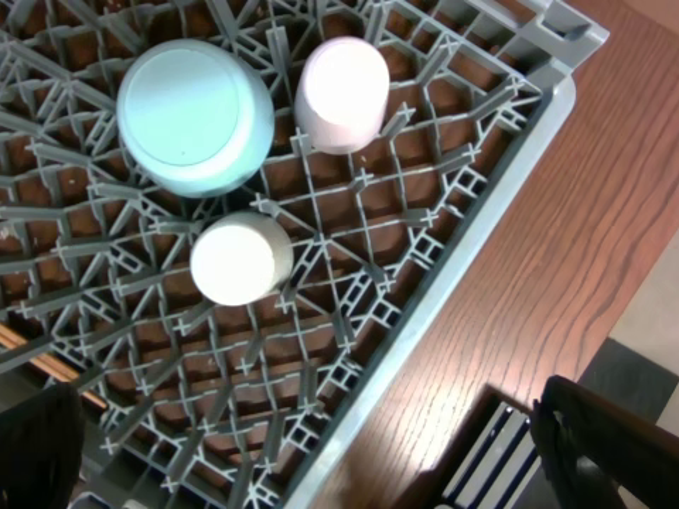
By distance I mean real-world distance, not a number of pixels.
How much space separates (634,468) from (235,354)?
373mm

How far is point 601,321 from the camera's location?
438 mm

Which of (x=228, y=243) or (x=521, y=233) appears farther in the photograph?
(x=521, y=233)

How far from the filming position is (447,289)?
0.406 m

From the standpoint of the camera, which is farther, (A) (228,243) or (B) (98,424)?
(B) (98,424)

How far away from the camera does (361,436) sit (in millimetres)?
432

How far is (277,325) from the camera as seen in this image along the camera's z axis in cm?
41.2

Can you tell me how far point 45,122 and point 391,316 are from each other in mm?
352

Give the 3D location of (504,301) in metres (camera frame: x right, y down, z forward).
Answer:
(0.149, 0.043, 0.431)

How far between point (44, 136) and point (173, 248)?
152 mm

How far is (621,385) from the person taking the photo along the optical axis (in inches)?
49.37

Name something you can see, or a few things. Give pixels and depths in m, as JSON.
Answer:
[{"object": "light-blue bowl", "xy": [195, 116], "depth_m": 0.311}, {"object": "dark slatted fixture", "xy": [518, 453], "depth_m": 0.430}]

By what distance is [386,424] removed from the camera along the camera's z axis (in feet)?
1.421

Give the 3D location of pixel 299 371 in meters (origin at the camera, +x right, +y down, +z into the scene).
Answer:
(-0.037, 0.105, 0.414)

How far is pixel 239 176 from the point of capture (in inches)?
13.70

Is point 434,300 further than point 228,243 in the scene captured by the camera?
Yes

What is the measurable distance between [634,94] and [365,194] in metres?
0.251

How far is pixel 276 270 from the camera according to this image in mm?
318
